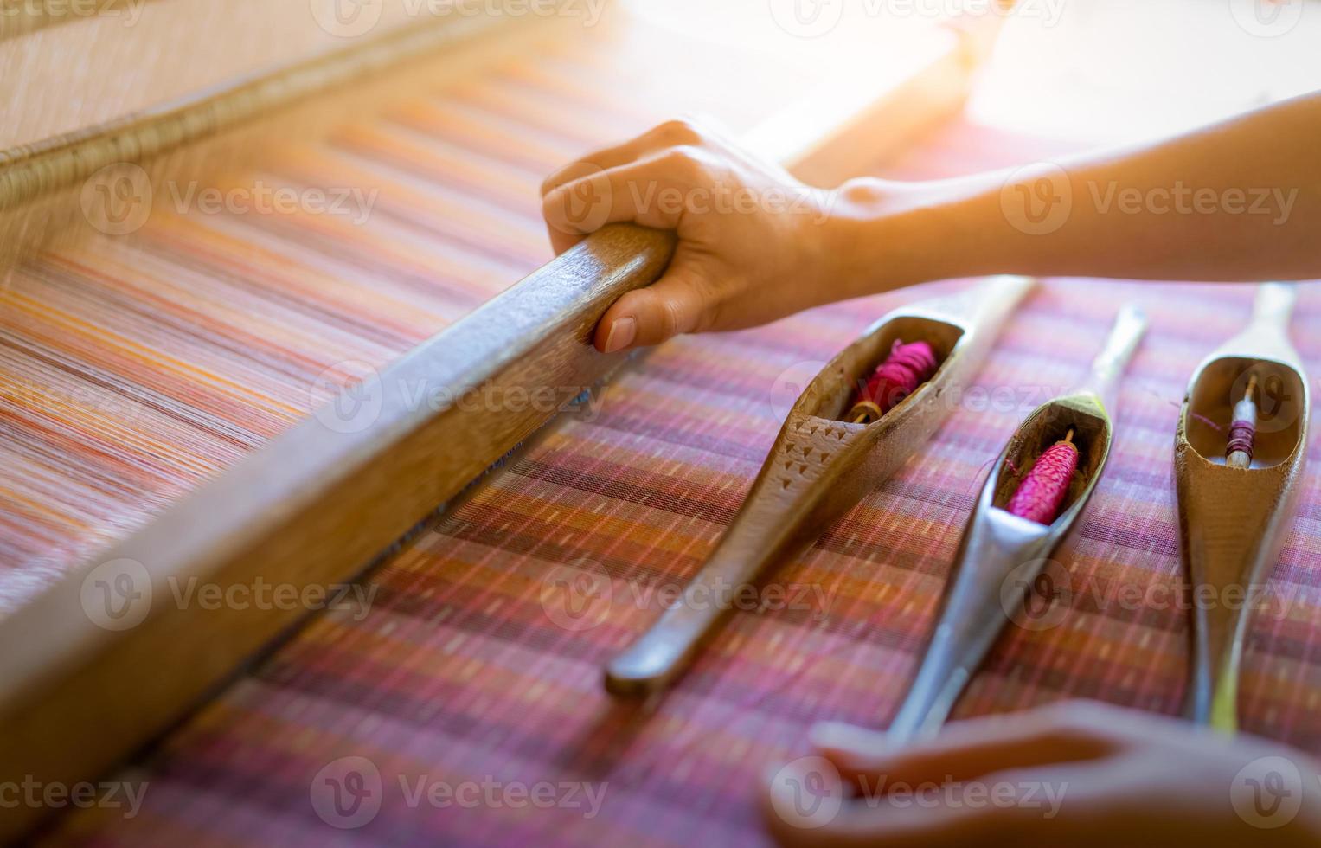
So which is further, the spot at (x=815, y=700) or the spot at (x=548, y=442)?
Answer:
The spot at (x=548, y=442).
So which is further, the pink thread spool located at (x=1047, y=484) or the spot at (x=304, y=302)?
Answer:
The spot at (x=304, y=302).
distance from the pink thread spool located at (x=1047, y=484) to the spot at (x=304, y=302)? Use inches.
Answer:
18.8 inches.
